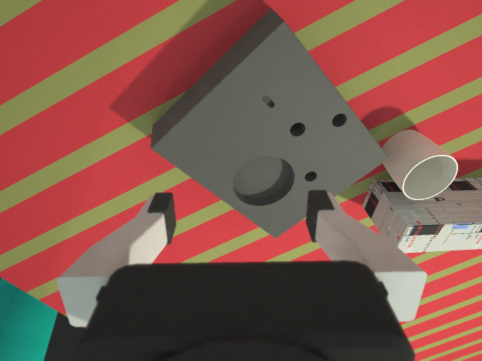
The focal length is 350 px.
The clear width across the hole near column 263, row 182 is 2 inches.
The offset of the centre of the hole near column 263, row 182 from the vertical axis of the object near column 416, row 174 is 6 inches.
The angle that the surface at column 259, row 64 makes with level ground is 0 deg.
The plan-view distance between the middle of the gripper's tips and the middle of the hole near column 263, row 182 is 3 inches.
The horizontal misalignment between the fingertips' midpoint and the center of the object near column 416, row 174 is 7 inches.
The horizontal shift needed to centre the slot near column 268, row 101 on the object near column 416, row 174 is 6 inches.
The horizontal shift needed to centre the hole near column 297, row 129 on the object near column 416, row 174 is 5 inches.
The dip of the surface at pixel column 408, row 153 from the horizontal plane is 88 deg.
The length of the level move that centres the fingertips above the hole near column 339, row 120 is 4 inches.
